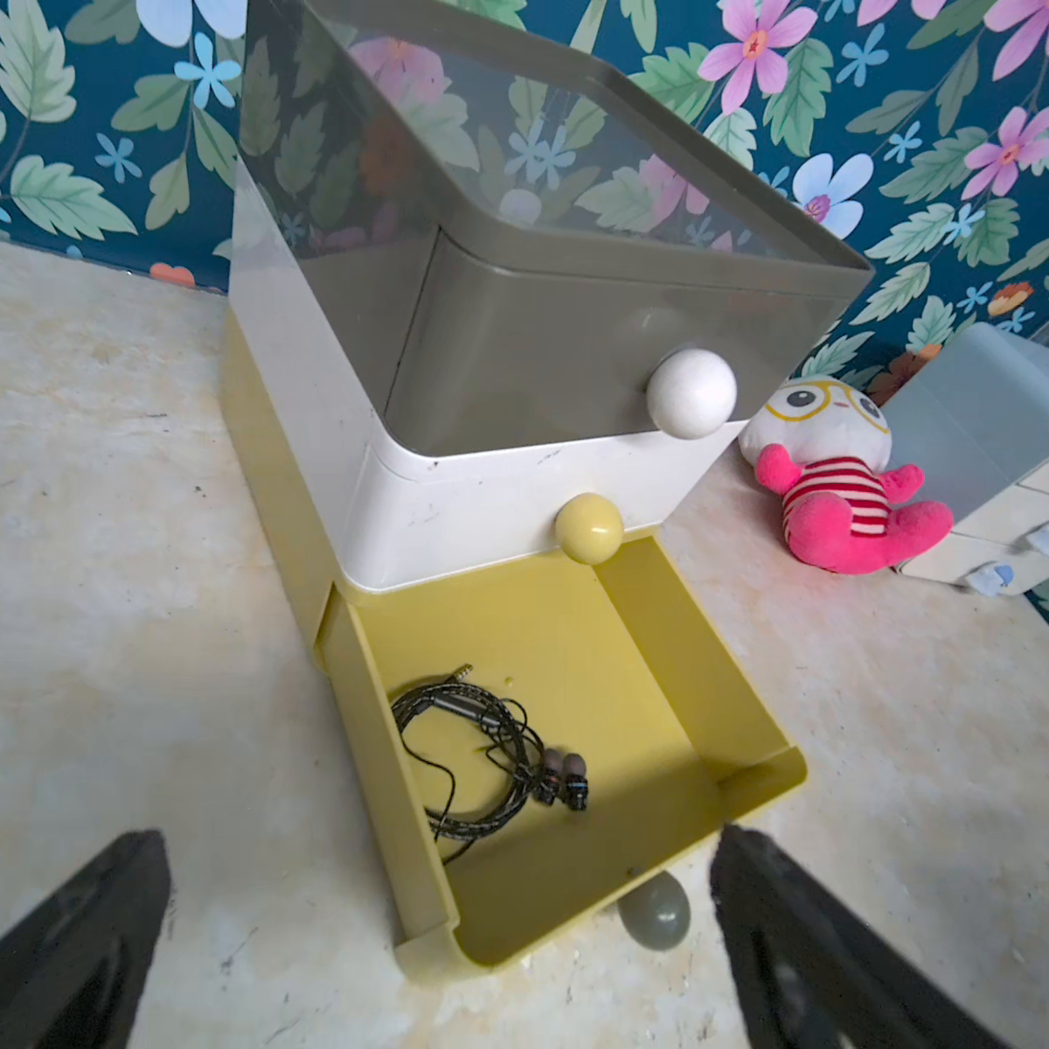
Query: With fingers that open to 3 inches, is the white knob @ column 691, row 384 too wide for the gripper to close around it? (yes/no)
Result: no
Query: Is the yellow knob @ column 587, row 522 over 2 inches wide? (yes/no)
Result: no
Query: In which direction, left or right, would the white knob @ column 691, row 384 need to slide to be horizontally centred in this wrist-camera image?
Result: left
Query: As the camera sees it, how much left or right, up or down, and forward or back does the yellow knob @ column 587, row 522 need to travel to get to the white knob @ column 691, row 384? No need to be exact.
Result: right: 1 inch / up: 2 inches / back: 2 inches
